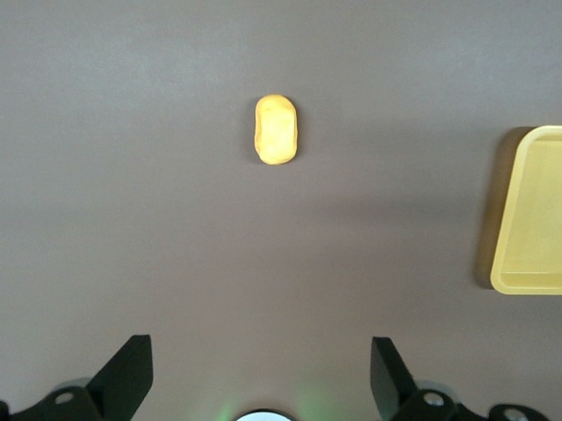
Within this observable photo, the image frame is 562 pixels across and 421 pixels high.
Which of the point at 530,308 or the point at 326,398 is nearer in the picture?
the point at 530,308

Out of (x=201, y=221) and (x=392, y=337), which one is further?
(x=392, y=337)

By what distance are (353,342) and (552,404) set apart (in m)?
0.387

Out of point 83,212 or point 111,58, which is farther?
point 83,212

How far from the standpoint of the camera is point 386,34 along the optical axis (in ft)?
1.613

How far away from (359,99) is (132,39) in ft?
1.033

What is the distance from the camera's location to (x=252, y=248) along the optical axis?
580 millimetres

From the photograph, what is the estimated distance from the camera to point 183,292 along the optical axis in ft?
1.981

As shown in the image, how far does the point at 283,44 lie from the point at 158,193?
0.908 feet

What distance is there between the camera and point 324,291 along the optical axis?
59.8 cm

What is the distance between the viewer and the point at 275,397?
660 millimetres

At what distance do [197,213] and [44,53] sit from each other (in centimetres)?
29.4

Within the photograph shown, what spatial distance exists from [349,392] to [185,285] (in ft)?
1.142

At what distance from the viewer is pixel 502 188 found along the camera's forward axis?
544mm

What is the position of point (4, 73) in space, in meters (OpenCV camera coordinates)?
(-0.376, -0.187, 0.512)

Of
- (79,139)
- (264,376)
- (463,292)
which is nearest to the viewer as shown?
(79,139)

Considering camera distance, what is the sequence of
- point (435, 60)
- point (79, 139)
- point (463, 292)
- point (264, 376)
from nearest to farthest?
point (435, 60) < point (79, 139) < point (463, 292) < point (264, 376)

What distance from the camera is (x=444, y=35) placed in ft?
1.607

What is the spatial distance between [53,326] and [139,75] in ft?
1.458

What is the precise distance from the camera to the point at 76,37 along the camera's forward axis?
498 millimetres

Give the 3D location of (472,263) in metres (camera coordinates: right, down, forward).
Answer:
(0.302, 0.084, 0.579)

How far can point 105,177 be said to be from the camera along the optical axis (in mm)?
552

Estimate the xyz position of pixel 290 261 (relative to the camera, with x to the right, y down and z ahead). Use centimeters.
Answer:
(1.5, 8.0, 58.5)
